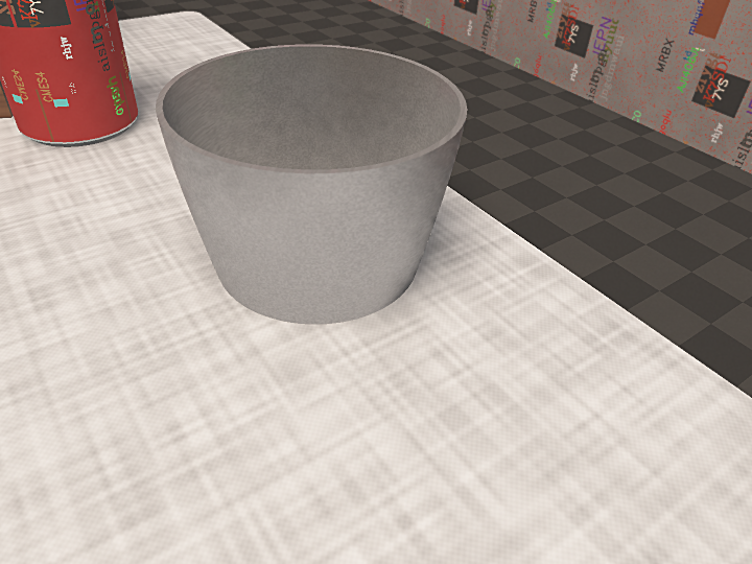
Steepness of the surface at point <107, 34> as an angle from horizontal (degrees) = 90°
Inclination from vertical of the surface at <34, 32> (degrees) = 0°
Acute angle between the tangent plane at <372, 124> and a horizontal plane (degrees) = 81°
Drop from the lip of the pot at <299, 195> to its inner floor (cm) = 7.1 cm
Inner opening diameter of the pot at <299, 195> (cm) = 10.9 cm
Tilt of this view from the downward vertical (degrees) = 50°
